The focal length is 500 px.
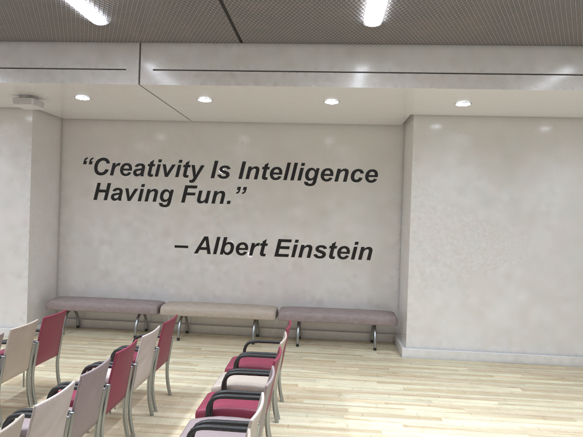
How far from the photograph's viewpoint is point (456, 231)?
7263 millimetres

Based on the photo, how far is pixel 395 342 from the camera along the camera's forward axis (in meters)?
7.99

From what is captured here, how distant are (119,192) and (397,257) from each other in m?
4.73

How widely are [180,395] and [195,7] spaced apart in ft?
13.3

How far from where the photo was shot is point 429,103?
6501 mm

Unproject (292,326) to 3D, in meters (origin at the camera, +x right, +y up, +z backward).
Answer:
(0.02, -1.77, -8.30)

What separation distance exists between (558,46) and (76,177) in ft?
24.1

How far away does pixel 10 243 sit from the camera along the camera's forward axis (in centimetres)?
774

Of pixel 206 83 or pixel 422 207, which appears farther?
pixel 422 207

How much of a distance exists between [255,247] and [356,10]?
442cm

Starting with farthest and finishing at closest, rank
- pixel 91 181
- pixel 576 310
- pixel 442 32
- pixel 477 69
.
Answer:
pixel 91 181 > pixel 576 310 > pixel 477 69 > pixel 442 32

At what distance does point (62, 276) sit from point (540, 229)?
24.9 feet

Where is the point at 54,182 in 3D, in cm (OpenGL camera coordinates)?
(-394, 60, -840)

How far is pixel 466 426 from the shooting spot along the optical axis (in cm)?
492

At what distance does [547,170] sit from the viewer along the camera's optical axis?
7172mm

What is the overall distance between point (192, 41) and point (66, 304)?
4.66 m

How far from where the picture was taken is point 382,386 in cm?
600

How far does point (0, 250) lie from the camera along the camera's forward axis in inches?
305

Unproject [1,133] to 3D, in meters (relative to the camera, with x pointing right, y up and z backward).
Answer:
(-4.44, 1.31, -7.74)

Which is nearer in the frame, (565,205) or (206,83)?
(206,83)

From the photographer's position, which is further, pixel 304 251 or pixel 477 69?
pixel 304 251

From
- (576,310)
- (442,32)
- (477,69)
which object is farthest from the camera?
(576,310)

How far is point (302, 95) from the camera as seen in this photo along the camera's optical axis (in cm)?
629
